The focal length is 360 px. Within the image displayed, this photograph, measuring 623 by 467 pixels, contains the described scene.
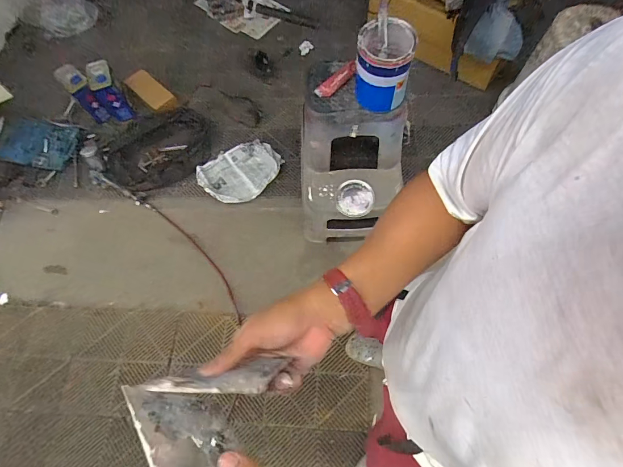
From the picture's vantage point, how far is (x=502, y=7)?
1593 millimetres

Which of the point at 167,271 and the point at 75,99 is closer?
the point at 167,271

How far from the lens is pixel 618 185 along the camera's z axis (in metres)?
0.202

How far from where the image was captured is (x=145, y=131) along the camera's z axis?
1.799 metres

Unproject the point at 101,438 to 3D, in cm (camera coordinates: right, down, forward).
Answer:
(-79.4, 77.9, 137.9)

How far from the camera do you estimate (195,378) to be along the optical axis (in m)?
0.350

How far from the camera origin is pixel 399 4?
166.5cm

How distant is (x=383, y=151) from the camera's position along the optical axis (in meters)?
1.323

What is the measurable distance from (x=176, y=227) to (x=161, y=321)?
1.399 feet

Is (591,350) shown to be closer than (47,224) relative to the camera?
Yes

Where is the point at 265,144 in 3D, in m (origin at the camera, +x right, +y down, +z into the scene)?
(-0.227, -0.441, 1.784)

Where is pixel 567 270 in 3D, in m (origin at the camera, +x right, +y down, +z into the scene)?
(0.162, 0.023, 0.217)

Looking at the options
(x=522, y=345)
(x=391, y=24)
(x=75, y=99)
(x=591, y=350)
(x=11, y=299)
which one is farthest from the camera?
(x=75, y=99)

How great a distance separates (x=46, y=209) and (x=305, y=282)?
4.196 feet

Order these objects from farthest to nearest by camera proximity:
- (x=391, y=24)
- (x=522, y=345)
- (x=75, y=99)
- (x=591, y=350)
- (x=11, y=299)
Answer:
(x=75, y=99) > (x=11, y=299) > (x=391, y=24) > (x=522, y=345) > (x=591, y=350)

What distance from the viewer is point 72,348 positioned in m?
1.481

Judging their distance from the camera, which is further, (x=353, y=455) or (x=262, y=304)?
(x=262, y=304)

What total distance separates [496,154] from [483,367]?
0.608 ft

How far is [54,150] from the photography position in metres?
1.864

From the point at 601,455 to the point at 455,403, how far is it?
0.510ft

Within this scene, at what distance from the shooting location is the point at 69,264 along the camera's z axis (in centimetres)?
164.0

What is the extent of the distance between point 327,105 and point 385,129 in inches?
8.52

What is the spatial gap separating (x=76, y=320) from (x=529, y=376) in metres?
1.731
